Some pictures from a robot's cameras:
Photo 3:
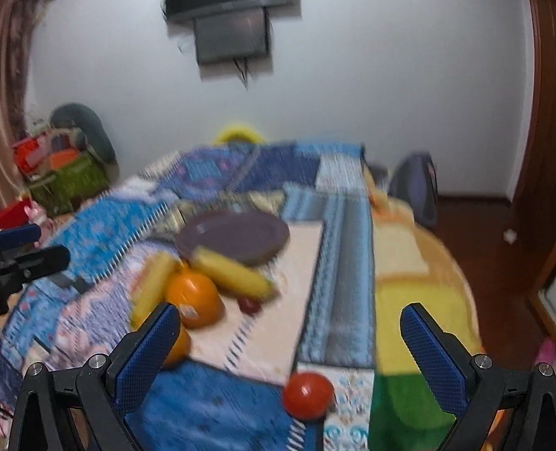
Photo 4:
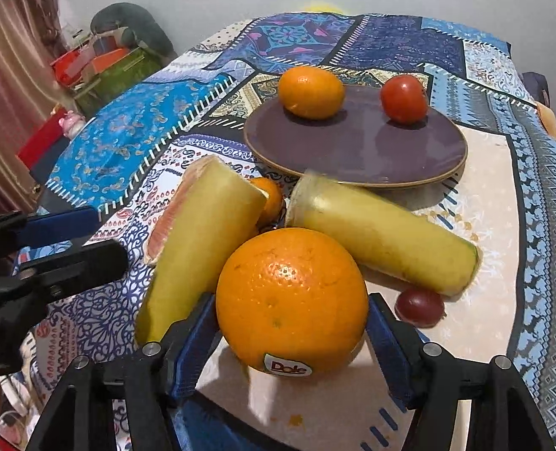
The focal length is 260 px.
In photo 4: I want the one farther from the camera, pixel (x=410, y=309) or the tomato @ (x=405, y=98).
It would be the tomato @ (x=405, y=98).
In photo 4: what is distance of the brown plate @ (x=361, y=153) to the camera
0.198 m or so.
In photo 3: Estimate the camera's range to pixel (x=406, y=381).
Roughly 0.213 m.
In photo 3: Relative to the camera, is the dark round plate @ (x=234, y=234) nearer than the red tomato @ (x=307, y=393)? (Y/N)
N
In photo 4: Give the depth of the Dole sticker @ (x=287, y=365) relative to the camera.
It's 0.085 m away.
